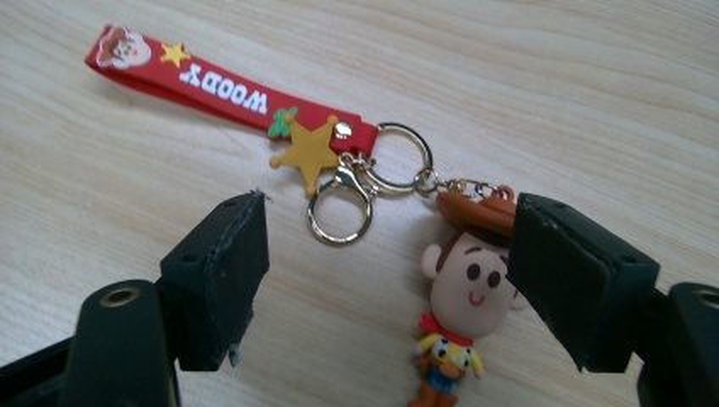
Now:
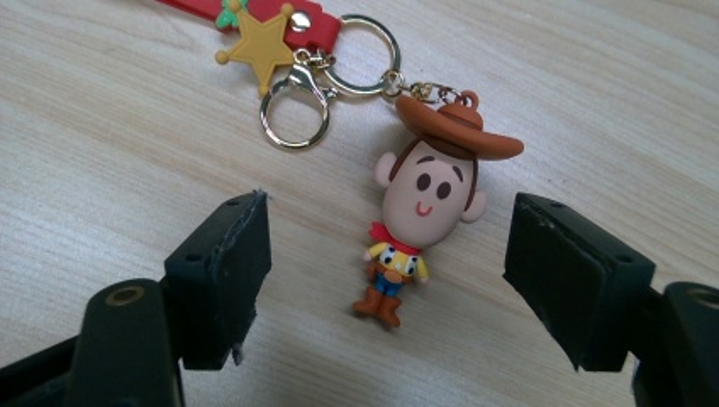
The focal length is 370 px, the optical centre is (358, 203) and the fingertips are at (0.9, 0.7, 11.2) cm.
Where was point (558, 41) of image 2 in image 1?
[569, 139]
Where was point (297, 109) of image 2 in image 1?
[341, 206]
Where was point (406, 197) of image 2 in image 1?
[457, 286]
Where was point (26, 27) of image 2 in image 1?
[99, 143]
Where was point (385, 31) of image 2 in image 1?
[417, 135]
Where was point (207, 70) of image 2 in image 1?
[259, 174]
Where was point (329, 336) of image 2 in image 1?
out of view
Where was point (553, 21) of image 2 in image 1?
[561, 122]
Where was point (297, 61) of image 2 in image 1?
[342, 164]
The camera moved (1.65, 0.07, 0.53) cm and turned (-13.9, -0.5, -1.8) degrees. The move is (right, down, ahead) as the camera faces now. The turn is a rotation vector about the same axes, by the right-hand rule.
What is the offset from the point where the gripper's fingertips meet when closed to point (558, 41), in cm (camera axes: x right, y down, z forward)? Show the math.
In image 1: (569, 139)
Lens distortion: small
With the camera's turn undone = (569, 139) rotated by (13.9, 0.5, 1.8) degrees = (593, 47)
Disparity in x = 593 - 558 = 35 px
Pixels from centre = 593 - 358 = 235 px
Depth = (focal length · move right - pixels from centre · move ahead) / disparity = (370 · 1.65 - 235 · 0.53) / 35 = (610.5 - 124.55) / 35 = 485.95 / 35 = 13.9 cm
Right of the camera = (x - centre x) · depth / focal length = (558 - 358) · 13.9 / 370 = 7.5 cm
Down from the camera = (y - centre y) · depth / focal length = (41 - 203) · 13.9 / 370 = -6.1 cm
Offset = (right, down, depth) - fingertips = (7.5, -6.1, 13.9) - (0.9, 0.7, 11.2) = (6.6, -6.8, 2.7) cm
Between the fingers? no
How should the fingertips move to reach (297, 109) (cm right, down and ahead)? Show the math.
In image 1: (341, 206)
Lens distortion: small
With the camera's turn undone = (341, 206) rotated by (13.9, 0.5, 1.8) degrees = (345, 114)
Disparity in x = 345 - 297 = 48 px
Pixels from centre = 345 - 358 = -13 px
Depth = (focal length · move right - pixels from centre · move ahead) / disparity = (370 · 1.65 - (-13) · 0.53) / 48 = (610.5 - (-6.89)) / 48 = 617.39 / 48 = 12.9 cm
Right of the camera = (x - centre x) · depth / focal length = (297 - 358) · 12.9 / 370 = -2.1 cm
Down from the camera = (y - centre y) · depth / focal length = (109 - 203) · 12.9 / 370 = -3.3 cm
Offset = (right, down, depth) - fingertips = (-2.1, -3.3, 12.9) - (0.9, 0.7, 11.2) = (-3.0, -4.0, 1.7) cm
Between the fingers? no
